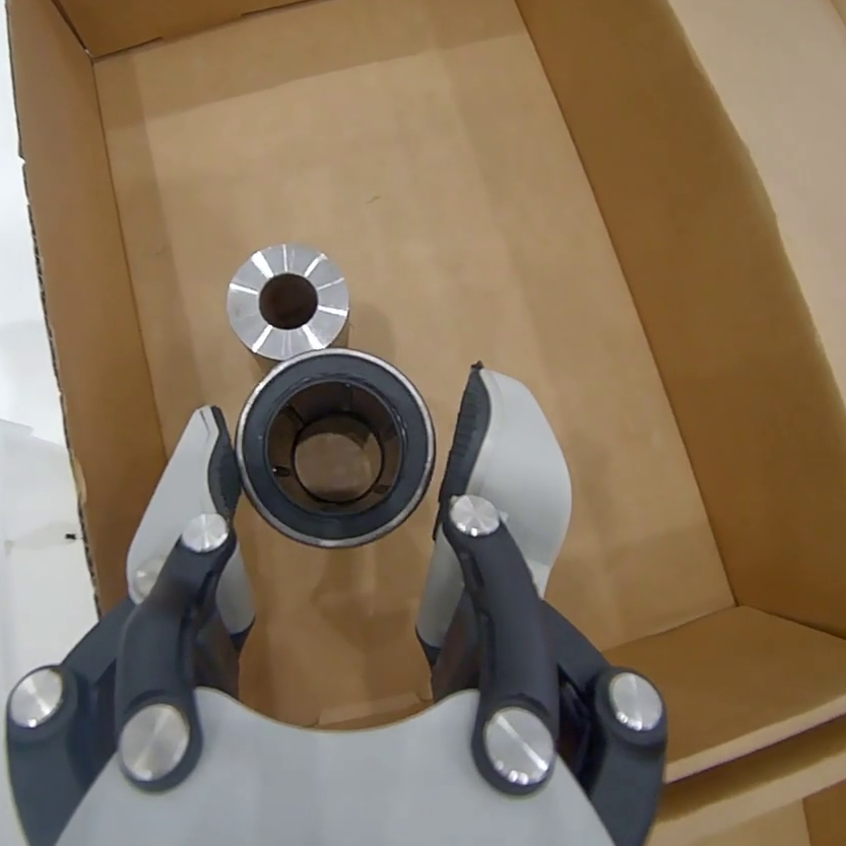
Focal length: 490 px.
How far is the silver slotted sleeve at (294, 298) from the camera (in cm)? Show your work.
Real size ≈ 3.7 cm
Edges: (228, 315), (347, 286)
Size in pixels = √((347 − 228)² + (315 − 286)²) = 122 px
Distance from the camera = focal length × real size / size in pixels = 490 × 3.7 / 122 = 14.9 cm
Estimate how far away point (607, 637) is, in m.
0.179
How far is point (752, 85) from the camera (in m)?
0.151
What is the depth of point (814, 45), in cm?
20.0
